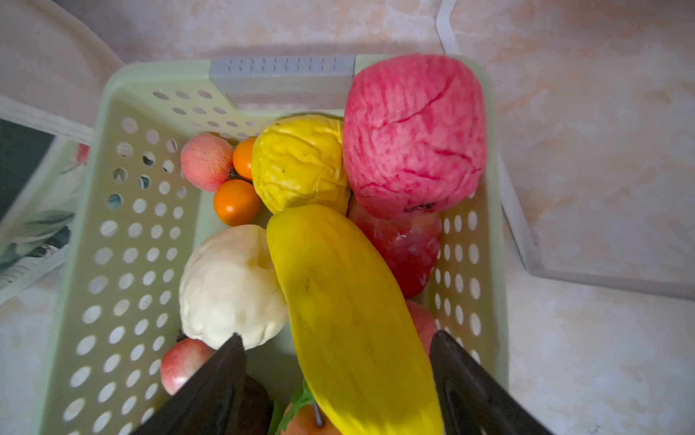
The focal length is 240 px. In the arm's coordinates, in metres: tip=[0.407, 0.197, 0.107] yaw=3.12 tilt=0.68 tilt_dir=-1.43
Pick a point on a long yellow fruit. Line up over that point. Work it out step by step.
Long yellow fruit: pixel (360, 352)
Spot straight below the gripper: (336, 341)
Offset right in the picture ≈ 0.010 m
Offset up in the picture ≈ -0.004 m
Picture right, in the arm's axes = (cos(yaw), sin(yaw)) = (cos(3.12), sin(3.12)) = (-1.000, 0.022)
Picture up, in the arm's axes = (-sin(yaw), cos(yaw)) = (-0.022, -1.000)
Move = offset right * picture right + offset up * picture up = 0.010 * (-1.000, 0.022) + (-0.004) * (-0.022, -1.000) = (-0.010, 0.004) m
Goal = tip + move = (0.407, 0.197) + (-0.010, 0.004) = (0.397, 0.201) m
Length of the move = sqrt((-0.010)^2 + 0.004^2) = 0.011 m
Already lined up (within 0.02 m)? 0.011 < 0.02, so yes
